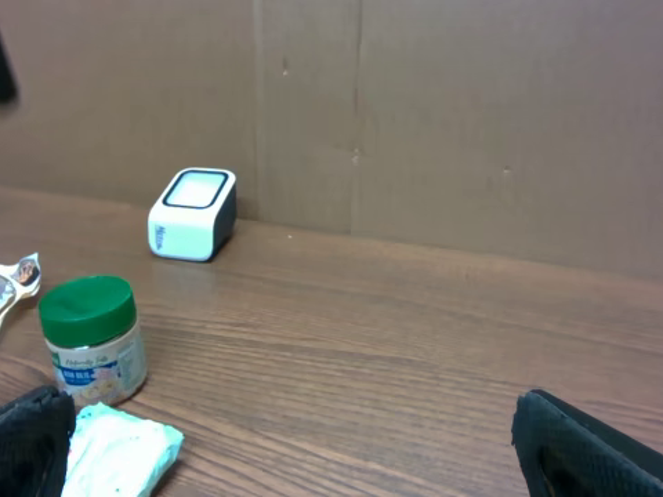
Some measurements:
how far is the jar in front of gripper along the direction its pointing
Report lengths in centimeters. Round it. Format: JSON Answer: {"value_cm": 20}
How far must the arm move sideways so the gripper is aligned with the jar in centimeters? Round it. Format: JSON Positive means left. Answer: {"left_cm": 16}
